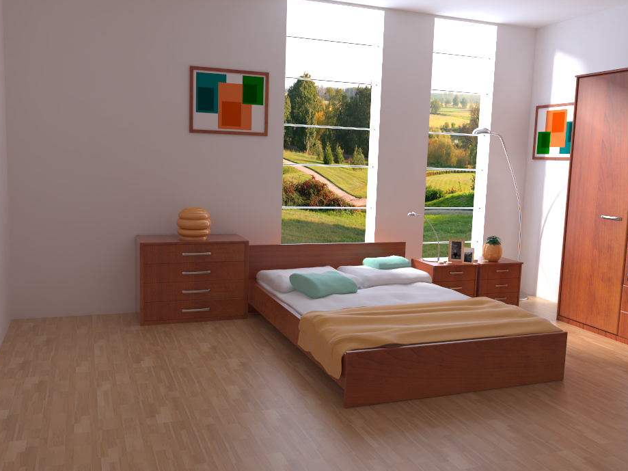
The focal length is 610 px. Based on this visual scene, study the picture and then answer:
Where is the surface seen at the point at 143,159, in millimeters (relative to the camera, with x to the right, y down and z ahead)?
(-1330, -591, 4730)

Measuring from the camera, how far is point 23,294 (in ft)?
14.9

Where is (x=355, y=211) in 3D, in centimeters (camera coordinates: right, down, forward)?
(53, -30, 765)

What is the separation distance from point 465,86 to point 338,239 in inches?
98.1

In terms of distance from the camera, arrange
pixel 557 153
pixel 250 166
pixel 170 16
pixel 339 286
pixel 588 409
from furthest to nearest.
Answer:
1. pixel 557 153
2. pixel 250 166
3. pixel 170 16
4. pixel 339 286
5. pixel 588 409

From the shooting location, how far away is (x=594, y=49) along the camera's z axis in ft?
17.1

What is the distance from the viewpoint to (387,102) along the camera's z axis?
5405 millimetres

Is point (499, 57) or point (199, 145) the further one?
point (499, 57)

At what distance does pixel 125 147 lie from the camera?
4.67m

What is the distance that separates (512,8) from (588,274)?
2.33 metres

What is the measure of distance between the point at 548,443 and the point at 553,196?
134 inches

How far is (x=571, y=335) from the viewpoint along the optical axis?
459 centimetres

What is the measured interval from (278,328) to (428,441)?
1.61 meters

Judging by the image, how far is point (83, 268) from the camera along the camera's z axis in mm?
4676

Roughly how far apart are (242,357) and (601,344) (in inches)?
102

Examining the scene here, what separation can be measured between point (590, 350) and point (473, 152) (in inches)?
155

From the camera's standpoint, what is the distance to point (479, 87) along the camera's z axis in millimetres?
7589

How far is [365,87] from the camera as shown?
747 cm

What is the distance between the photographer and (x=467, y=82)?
758 centimetres

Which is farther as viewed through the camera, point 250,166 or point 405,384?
point 250,166

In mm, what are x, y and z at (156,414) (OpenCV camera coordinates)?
(-767, 874, 2968)

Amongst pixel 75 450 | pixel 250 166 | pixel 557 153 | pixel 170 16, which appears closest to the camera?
pixel 75 450

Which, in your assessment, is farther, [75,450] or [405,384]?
[405,384]
